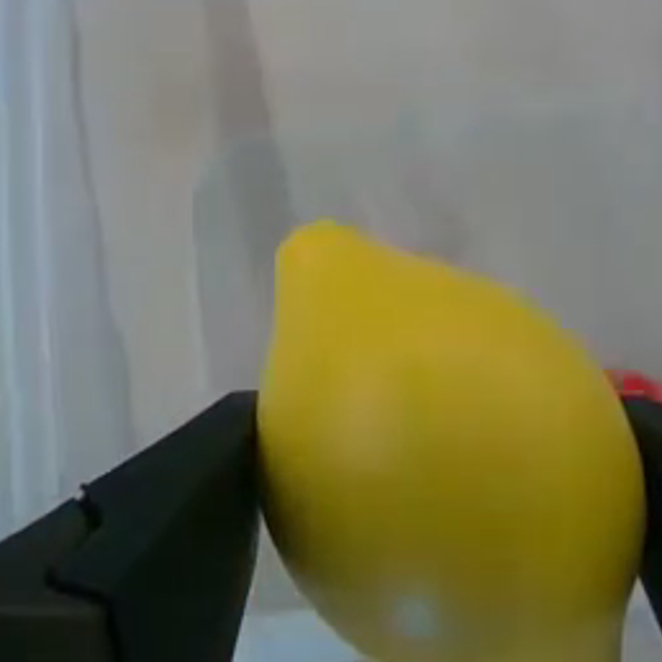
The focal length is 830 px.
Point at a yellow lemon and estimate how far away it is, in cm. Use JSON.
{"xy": [455, 504], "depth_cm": 8.4}
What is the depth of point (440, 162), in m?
0.195
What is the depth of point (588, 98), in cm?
20.2
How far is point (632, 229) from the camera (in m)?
0.195
